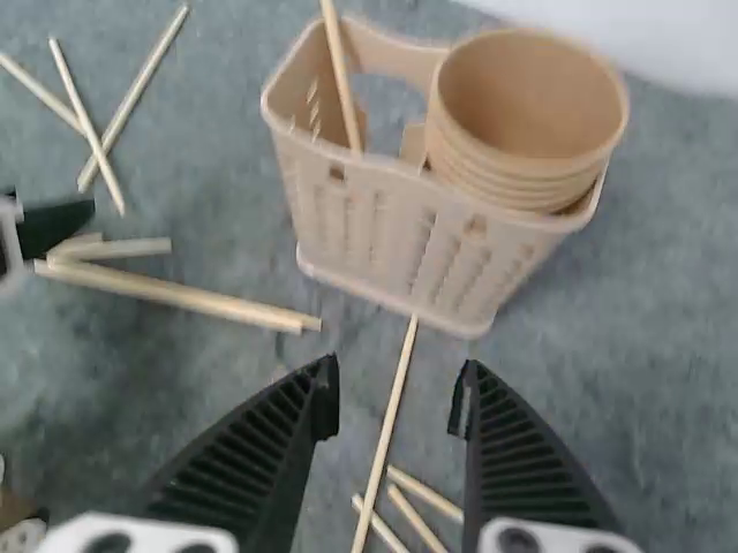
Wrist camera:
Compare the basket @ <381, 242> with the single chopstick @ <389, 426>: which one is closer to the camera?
Of the basket @ <381, 242> and the single chopstick @ <389, 426>, the one in front from the camera's view is the basket.
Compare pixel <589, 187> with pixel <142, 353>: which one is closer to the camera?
Of pixel <589, 187> and pixel <142, 353>, the one in front from the camera's view is pixel <589, 187>.
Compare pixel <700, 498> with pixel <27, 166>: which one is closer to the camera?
Of pixel <700, 498> and pixel <27, 166>, the one in front from the camera's view is pixel <700, 498>.
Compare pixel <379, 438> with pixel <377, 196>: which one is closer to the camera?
Of pixel <379, 438> and pixel <377, 196>, the one in front from the camera's view is pixel <377, 196>.
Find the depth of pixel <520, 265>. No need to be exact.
The scene depth at pixel <520, 265> is 25 cm.
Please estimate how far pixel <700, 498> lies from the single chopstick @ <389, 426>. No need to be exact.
Pixel <700, 498> and the single chopstick @ <389, 426> are 19 cm apart.
